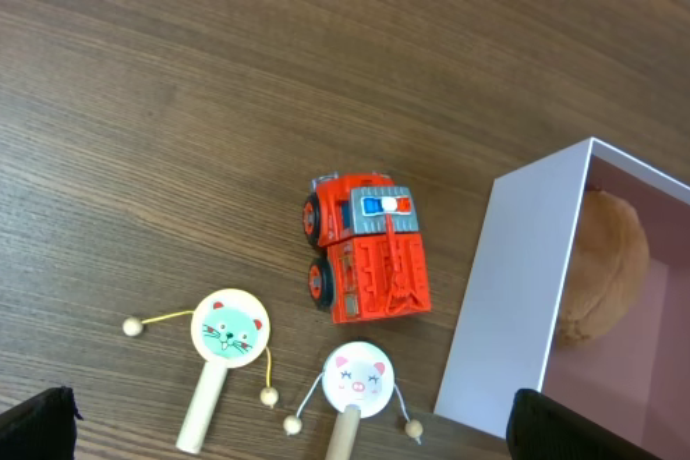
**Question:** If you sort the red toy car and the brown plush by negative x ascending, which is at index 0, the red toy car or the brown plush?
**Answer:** the brown plush

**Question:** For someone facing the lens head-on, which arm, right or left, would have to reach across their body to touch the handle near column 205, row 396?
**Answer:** left

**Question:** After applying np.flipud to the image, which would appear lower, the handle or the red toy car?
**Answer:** the red toy car

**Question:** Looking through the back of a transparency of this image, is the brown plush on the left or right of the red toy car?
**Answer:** left

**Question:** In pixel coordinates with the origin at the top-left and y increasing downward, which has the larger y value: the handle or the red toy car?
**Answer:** the handle

